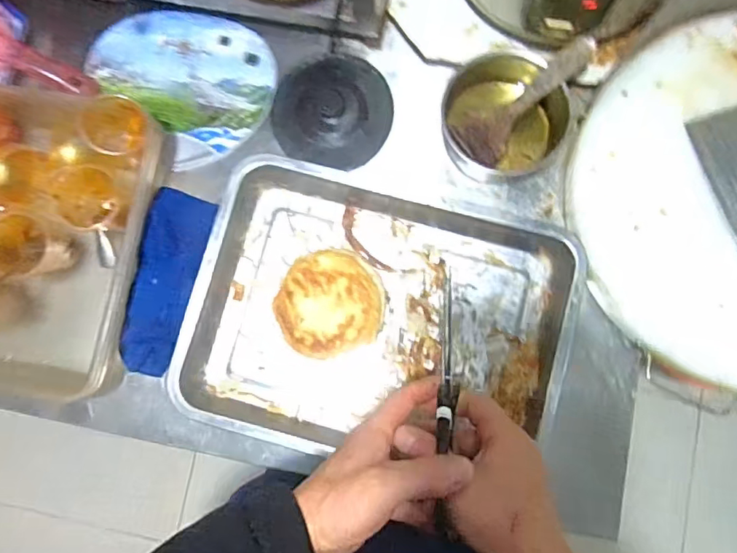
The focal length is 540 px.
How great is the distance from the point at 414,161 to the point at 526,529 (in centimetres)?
42.8

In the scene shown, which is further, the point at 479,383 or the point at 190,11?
the point at 190,11

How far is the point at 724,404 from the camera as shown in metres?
0.552

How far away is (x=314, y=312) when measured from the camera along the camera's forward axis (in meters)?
0.573

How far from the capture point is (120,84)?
0.662 meters

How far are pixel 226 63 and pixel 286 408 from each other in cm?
42.1

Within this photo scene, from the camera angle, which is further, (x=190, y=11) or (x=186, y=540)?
(x=190, y=11)

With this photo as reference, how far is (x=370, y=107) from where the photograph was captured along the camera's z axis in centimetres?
64.4

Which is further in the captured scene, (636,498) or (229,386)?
(636,498)

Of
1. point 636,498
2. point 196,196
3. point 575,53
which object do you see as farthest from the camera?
point 636,498

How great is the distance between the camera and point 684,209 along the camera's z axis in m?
0.588

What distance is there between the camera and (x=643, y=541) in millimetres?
1355

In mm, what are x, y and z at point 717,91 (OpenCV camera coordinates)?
(383, -204, 597)

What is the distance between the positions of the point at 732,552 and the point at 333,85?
159.1 centimetres

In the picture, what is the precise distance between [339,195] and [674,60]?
40.1 cm

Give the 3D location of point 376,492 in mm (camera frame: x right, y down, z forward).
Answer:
(5, 142, 356)

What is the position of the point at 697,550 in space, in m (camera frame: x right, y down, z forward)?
(0.899, 0.750, 1.487)

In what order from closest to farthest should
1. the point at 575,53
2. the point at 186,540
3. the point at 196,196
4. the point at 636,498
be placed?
the point at 186,540, the point at 575,53, the point at 196,196, the point at 636,498

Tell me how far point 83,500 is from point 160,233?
4.039ft

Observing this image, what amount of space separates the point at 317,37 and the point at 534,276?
383 millimetres

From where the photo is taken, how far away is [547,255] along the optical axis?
60.9 centimetres

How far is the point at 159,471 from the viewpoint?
1.567m

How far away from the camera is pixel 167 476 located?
157.4 centimetres
